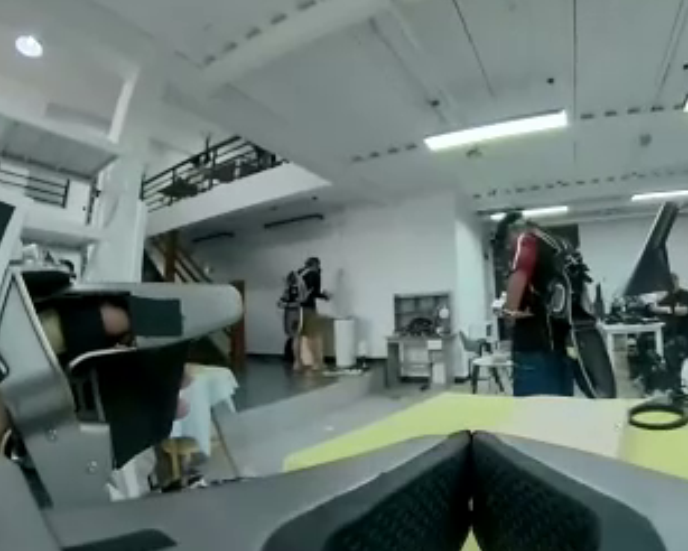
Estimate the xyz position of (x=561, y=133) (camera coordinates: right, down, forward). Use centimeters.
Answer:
(216.7, -154.8, 287.2)

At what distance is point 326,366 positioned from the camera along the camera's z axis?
5.005 metres

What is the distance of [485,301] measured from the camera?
217.47 inches

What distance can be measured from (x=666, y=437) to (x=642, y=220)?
536.8cm

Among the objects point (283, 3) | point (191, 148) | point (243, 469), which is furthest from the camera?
point (191, 148)

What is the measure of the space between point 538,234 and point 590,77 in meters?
1.744

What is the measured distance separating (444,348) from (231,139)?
4908 millimetres

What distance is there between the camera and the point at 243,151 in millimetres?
5999

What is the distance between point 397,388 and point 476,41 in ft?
13.034

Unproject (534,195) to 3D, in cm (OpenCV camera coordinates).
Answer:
(286.3, -127.4, 457.9)

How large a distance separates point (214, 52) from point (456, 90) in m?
1.928

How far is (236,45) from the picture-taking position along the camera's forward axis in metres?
2.304

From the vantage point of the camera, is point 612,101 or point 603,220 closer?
point 612,101

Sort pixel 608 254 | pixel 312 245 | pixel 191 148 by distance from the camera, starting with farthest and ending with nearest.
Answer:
pixel 191 148, pixel 312 245, pixel 608 254

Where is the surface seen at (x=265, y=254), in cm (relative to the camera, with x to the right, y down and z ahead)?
(-137.5, -36.4, 625.0)

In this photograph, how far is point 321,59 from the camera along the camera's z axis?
2406 millimetres

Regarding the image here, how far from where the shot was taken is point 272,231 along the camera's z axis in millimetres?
6247

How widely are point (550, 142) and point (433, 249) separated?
2.192 meters

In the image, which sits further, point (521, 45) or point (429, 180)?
point (429, 180)

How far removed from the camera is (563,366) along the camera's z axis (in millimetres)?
1453

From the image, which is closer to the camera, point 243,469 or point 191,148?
point 243,469

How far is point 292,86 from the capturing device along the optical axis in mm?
2765

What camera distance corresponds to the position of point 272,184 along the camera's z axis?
16.381 ft
